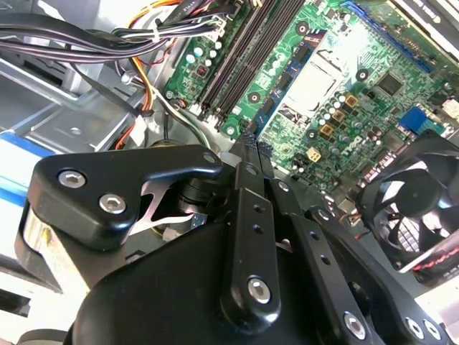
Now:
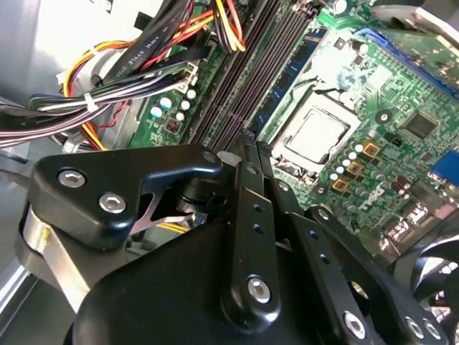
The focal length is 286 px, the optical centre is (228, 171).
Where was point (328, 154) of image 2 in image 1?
[318, 103]
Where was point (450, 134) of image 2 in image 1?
[414, 93]
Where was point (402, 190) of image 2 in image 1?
[376, 137]
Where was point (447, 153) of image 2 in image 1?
[411, 109]
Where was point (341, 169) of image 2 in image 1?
[328, 116]
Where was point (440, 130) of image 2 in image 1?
[406, 89]
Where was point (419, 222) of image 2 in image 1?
[388, 166]
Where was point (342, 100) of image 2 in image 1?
[330, 58]
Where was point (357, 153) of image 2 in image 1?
[341, 103]
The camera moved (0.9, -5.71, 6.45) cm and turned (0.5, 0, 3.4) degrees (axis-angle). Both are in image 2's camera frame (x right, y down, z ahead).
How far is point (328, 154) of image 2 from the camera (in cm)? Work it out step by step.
Match in image 1: (318, 103)
Lens distortion: small
Corrected for the turn = (318, 103) rotated by (-0.5, 0, -3.4) degrees = (314, 100)
Parallax in y = 100 - 154 = -54 px
Pixels from centre = 100 - 171 = -71 px
Depth = (focal length * move down - pixels from centre * move ahead) / parallax = (286 * (-5.71) - (-71) * 6.45) / (-54) = (-1633.06 - (-457.95)) / (-54) = -1175.11 / (-54) = 21.8 cm
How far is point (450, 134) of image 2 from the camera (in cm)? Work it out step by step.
Match in image 1: (414, 93)
Lens distortion: small
Corrected for the turn = (414, 93) rotated by (-0.5, 0, -3.4) degrees = (409, 85)
Parallax in y = 85 - 134 = -49 px
Pixels from centre = 85 - 171 = -86 px
Depth = (focal length * move down - pixels from centre * move ahead) / parallax = (286 * (-5.71) - (-86) * 6.45) / (-49) = (-1633.06 - (-554.7)) / (-49) = -1078.36 / (-49) = 22.0 cm
